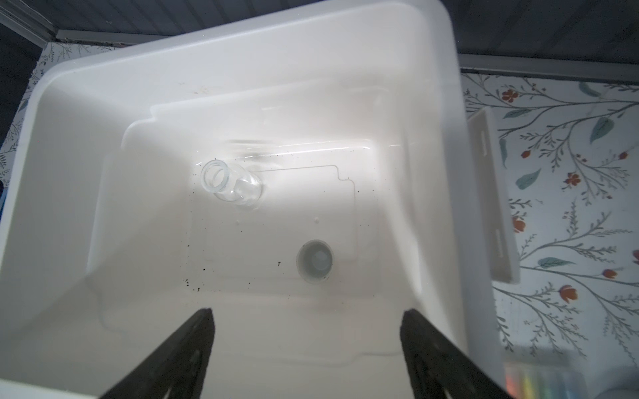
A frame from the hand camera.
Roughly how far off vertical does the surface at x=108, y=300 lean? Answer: 3 deg
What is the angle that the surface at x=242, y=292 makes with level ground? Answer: 2 deg
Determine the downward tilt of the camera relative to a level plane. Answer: 76 deg
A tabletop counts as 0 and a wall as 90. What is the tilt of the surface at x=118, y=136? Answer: 81 deg
